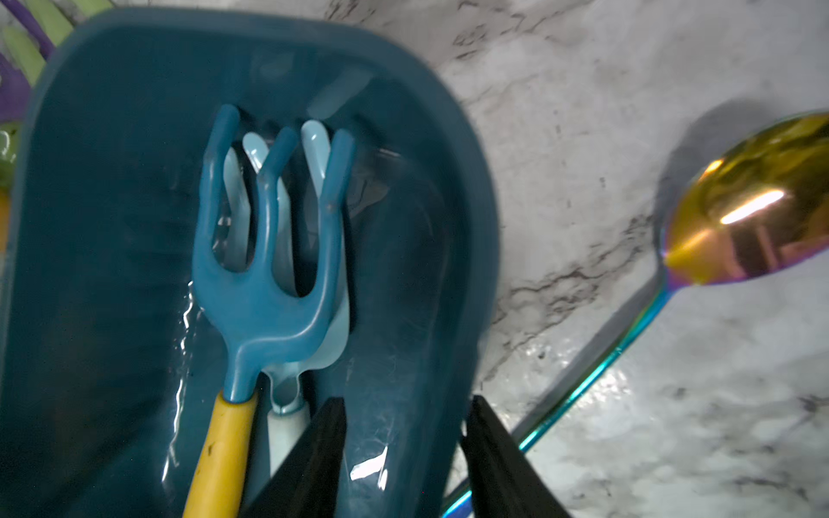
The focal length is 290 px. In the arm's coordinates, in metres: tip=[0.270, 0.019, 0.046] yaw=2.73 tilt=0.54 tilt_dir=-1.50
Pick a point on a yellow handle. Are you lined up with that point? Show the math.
Yellow handle: at (221, 459)
Spot straight below the gripper: (427, 372)
Gap right in the image ≈ -0.086 m
Gap up in the image ≈ -0.034 m
Image right, in the arm's axes = (cos(yaw), sin(yaw)) = (cos(2.73), sin(2.73)) = (-0.916, 0.400)
Image up, in the arm's axes = (-sin(yaw), cos(yaw)) = (-0.400, -0.916)
Move = gap right · image right + gap up · image up = -0.086 · (-0.916, 0.400) + (-0.034) · (-0.400, -0.916) = (0.092, -0.003) m
Target = tip + move = (0.270, 0.019) + (0.092, -0.003) = (0.362, 0.016) m
Distance to move = √(0.092² + (-0.003)²) = 0.092 m
Lined up (within 0.02 m)? 0.092 ≥ 0.02, so no
